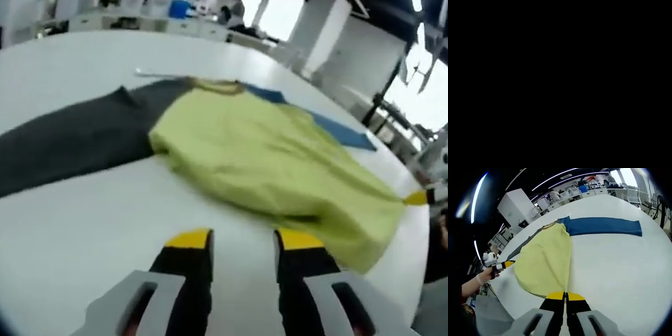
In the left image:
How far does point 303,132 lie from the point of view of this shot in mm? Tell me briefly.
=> Point 303,132 sits about 315 mm away.
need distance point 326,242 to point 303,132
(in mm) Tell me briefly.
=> It's about 222 mm.
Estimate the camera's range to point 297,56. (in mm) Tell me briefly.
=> The camera is 2143 mm from point 297,56.
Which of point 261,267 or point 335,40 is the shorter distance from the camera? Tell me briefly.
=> That's point 261,267.
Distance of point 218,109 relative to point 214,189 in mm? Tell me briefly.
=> Around 157 mm, point to point.
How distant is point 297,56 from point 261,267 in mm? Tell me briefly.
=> About 2757 mm.
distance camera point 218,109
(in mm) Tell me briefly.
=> Close to 283 mm.
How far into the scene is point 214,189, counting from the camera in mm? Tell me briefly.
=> Estimated at 170 mm.
